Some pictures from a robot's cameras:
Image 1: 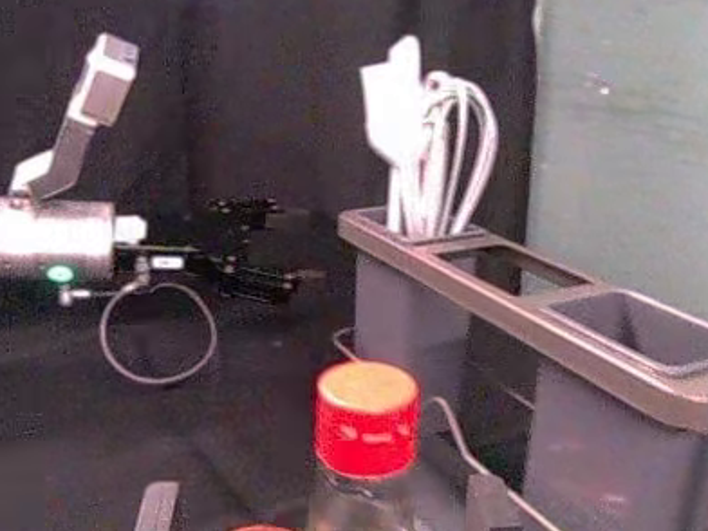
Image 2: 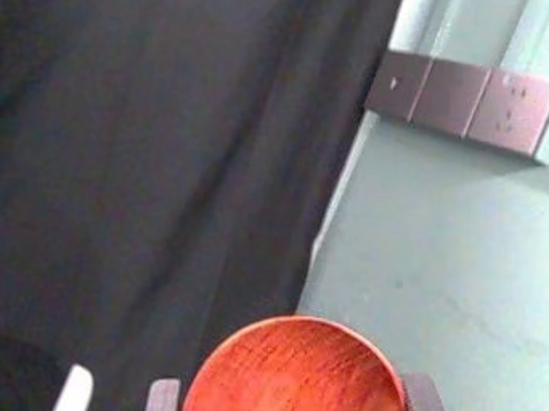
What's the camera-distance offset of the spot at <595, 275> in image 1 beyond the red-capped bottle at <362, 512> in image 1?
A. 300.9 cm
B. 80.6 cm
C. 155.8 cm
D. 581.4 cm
B
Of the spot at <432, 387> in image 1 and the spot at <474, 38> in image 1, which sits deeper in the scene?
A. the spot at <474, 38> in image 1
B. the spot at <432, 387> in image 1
A
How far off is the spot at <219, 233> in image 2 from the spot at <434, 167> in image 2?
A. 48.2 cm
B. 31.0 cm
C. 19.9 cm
B
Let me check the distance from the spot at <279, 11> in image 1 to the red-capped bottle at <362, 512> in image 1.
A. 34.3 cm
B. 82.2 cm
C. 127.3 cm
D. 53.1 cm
B
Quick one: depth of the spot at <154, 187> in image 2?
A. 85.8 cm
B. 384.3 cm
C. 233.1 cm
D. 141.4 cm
A
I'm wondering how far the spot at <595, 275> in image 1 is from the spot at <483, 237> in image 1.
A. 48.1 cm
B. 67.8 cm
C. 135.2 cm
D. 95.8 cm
B
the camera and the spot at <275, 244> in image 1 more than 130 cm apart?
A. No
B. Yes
A
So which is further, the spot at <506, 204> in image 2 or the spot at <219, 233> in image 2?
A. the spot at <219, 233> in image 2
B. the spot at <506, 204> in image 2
A
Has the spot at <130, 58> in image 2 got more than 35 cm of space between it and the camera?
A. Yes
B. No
A
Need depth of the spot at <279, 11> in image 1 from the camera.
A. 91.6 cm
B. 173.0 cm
A
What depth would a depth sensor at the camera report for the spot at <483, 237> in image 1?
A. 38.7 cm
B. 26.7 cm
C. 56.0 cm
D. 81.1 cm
A
